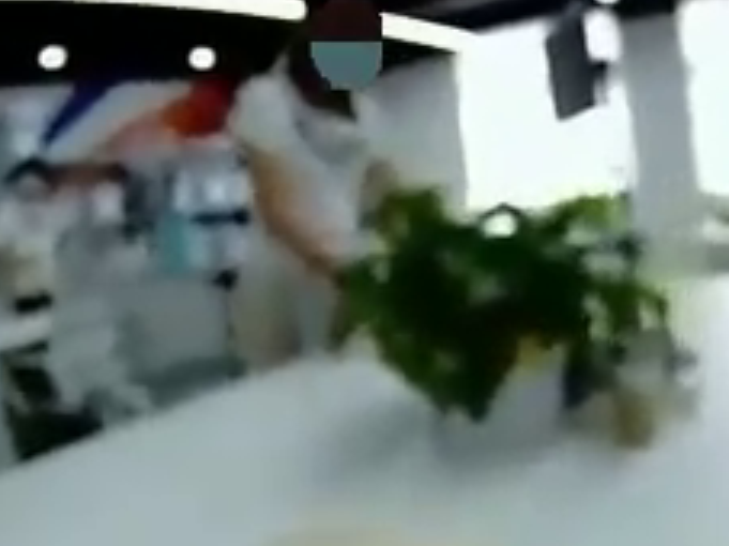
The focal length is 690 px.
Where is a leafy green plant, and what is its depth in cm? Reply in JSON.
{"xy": [467, 297], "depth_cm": 67.1}
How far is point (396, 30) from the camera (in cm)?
527.2
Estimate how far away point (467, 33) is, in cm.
564.1
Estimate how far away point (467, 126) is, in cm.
595.4
